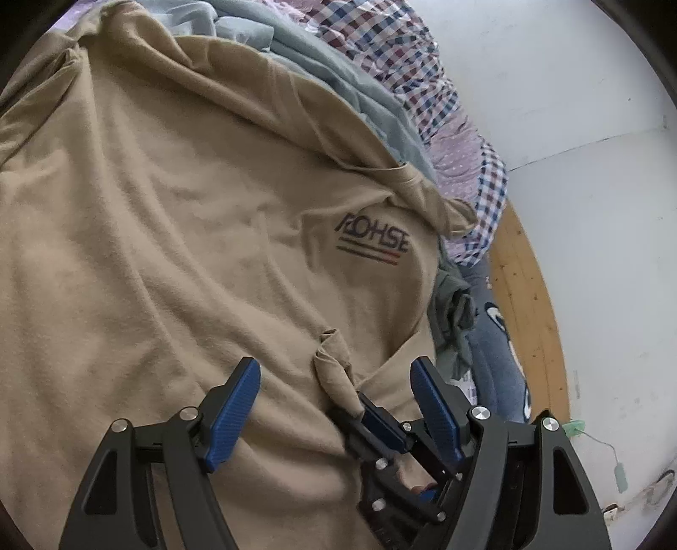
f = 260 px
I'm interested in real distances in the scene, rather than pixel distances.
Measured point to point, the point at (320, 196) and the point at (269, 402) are 17.3cm apart.
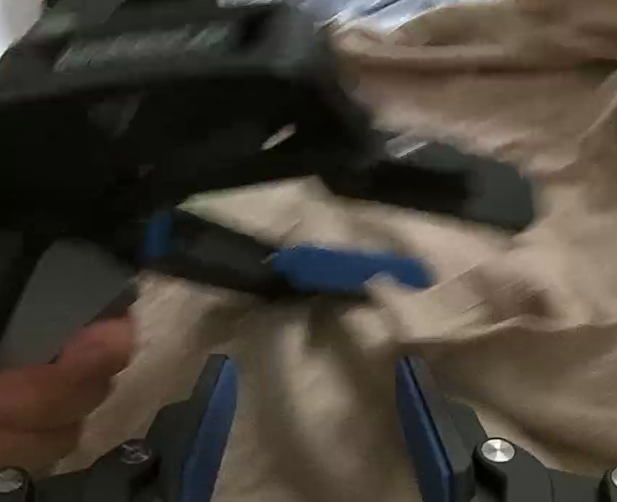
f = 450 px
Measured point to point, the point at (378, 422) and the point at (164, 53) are 12.0cm apart.
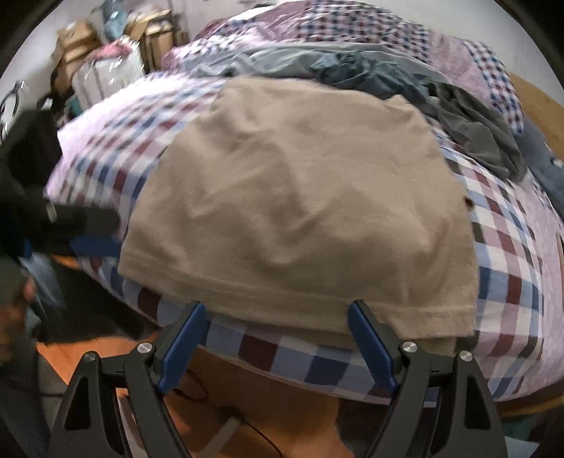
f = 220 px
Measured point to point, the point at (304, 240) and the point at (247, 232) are 3.6cm apart.
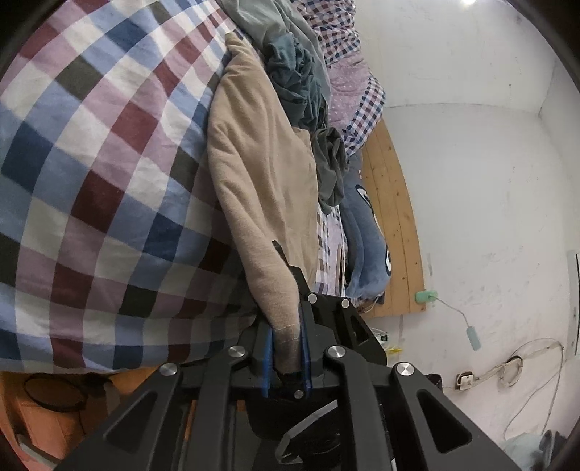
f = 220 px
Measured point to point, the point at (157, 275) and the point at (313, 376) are 11.5cm apart.
